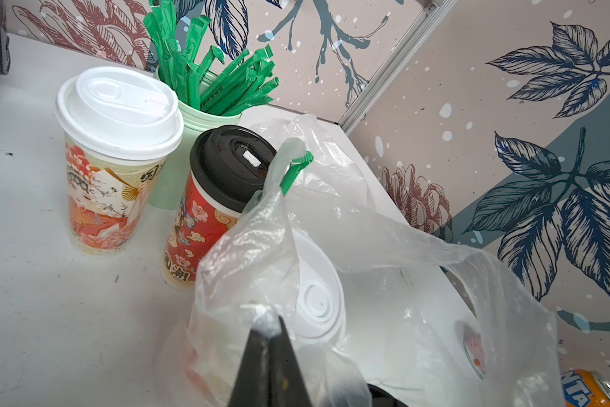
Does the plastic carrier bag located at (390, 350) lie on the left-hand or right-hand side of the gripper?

right

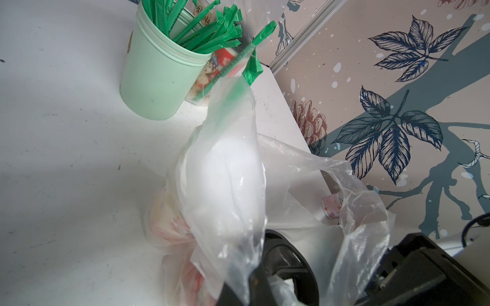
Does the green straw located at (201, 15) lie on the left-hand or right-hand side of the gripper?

left

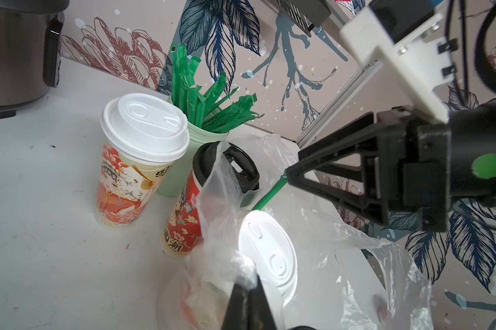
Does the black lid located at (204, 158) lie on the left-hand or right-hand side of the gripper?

left

